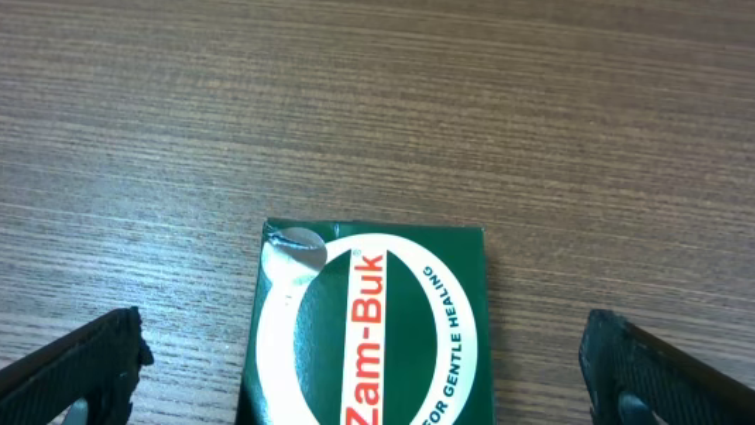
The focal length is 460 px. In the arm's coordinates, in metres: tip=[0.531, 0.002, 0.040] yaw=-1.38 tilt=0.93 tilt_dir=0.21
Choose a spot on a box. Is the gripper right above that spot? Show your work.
Box: pixel (369, 355)
Spot straight below the gripper: (362, 345)
Error right in the image: about 0.002 m
Error up in the image: about -0.002 m
Image right, in the arm's axes = (cos(yaw), sin(yaw)) = (cos(-1.38), sin(-1.38)) = (0.190, -0.982)
Image up, in the arm's axes = (-sin(yaw), cos(yaw)) = (0.982, 0.190)
Move = error right * image right + error up * image up = 0.002 * (0.190, -0.982) + (-0.002) * (0.982, 0.190) = (-0.002, -0.002) m
Target = tip + move = (0.531, 0.002) + (-0.002, -0.002) = (0.529, 0.000) m
Distance to move = sqrt((-0.002)^2 + (-0.002)^2) = 0.003 m
Lined up (within 0.02 m)? 0.003 < 0.02, so yes
